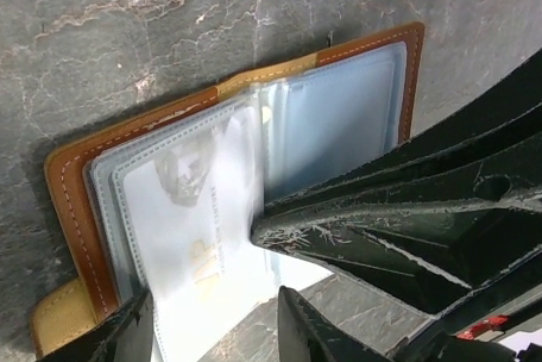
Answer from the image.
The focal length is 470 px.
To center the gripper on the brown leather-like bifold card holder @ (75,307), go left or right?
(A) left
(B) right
A
